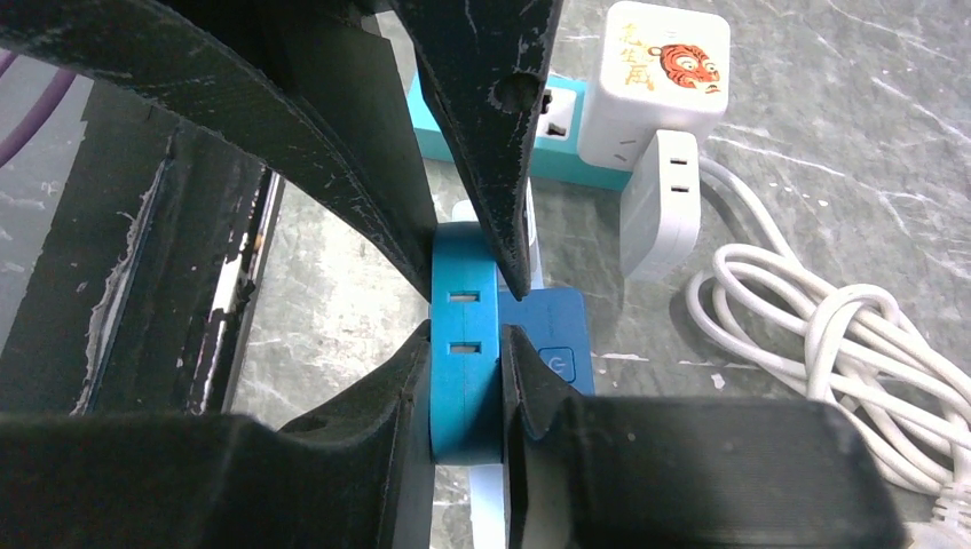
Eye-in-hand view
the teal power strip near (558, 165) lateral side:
Right
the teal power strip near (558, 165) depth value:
28.3 cm
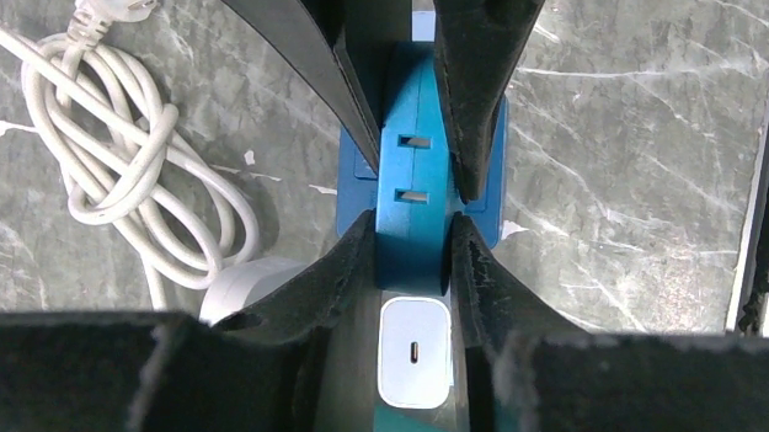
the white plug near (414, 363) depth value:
20.1 cm
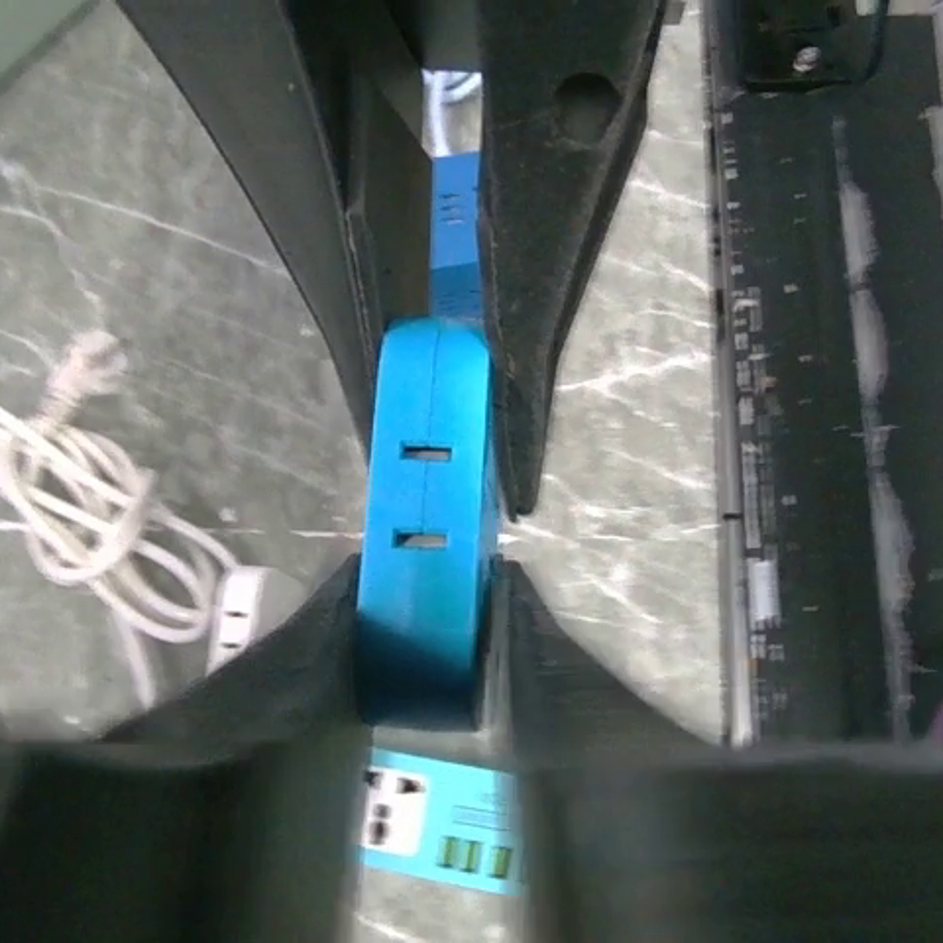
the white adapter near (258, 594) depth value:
34.9 cm
